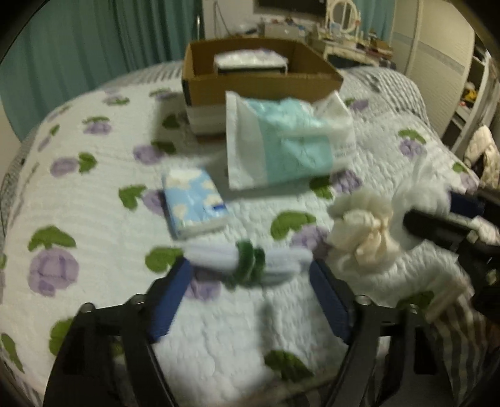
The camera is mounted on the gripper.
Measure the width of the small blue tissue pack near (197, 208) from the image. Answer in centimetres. About 5 cm.
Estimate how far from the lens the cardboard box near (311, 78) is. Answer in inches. About 8 in.
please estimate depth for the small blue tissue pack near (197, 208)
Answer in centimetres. About 17 cm.
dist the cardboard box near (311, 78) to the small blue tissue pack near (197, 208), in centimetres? About 21 cm.
